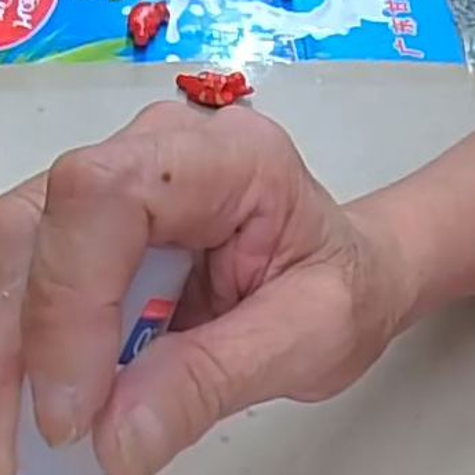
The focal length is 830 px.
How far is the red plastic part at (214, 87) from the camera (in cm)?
42.1
